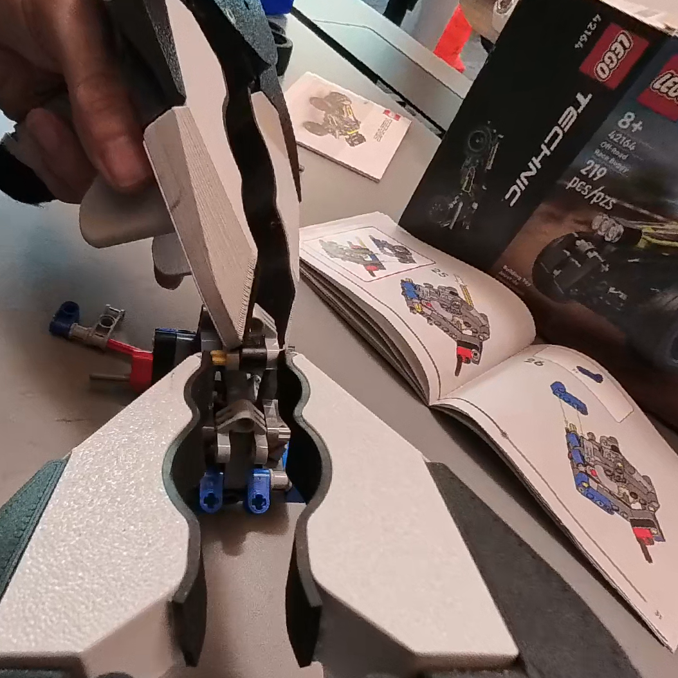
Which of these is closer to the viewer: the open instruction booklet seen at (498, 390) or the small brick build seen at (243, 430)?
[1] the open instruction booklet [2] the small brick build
[2]
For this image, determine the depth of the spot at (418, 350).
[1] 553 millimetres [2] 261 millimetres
[2]
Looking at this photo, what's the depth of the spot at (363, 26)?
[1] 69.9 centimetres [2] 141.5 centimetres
[1]
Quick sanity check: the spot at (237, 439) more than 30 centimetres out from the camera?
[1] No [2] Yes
[1]
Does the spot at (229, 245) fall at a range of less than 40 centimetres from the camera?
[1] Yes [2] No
[1]
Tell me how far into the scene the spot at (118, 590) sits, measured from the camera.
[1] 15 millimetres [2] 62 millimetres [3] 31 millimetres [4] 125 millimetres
[2]
